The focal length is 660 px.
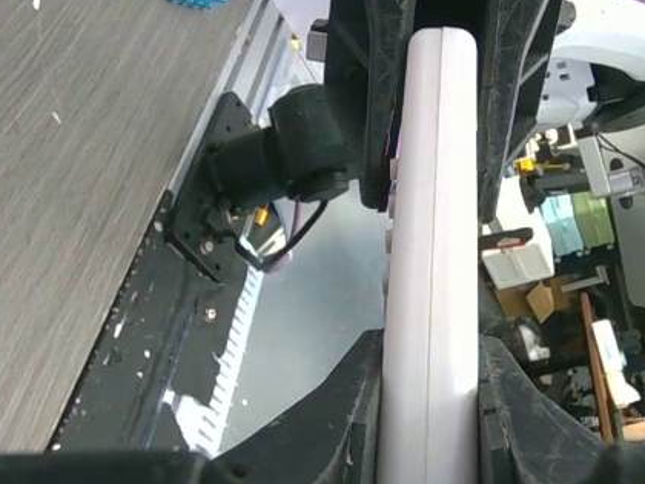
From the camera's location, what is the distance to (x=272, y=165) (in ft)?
1.89

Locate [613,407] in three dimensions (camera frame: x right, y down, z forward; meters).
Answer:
(1.212, 0.696, 2.597)

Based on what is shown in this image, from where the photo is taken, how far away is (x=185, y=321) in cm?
52.9

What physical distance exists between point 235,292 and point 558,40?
345 mm

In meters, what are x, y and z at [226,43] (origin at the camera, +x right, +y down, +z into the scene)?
(-0.094, -0.202, 0.709)

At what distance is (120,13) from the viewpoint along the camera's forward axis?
0.57 meters

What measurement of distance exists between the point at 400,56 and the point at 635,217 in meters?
1.00

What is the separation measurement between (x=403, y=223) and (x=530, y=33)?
2.77 inches

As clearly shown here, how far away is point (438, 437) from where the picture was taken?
10.0cm

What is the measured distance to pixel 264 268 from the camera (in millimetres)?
638

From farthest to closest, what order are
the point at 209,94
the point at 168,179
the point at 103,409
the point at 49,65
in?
the point at 209,94
the point at 168,179
the point at 49,65
the point at 103,409

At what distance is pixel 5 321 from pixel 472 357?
1.165ft

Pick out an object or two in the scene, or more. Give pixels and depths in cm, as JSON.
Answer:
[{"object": "remote control", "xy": [433, 192], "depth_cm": 12.7}]

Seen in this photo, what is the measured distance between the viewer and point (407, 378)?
0.11 meters

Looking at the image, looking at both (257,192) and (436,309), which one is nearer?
(436,309)

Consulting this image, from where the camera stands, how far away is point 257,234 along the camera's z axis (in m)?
0.65

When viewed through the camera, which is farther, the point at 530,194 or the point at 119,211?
the point at 530,194

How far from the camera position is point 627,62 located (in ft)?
1.44
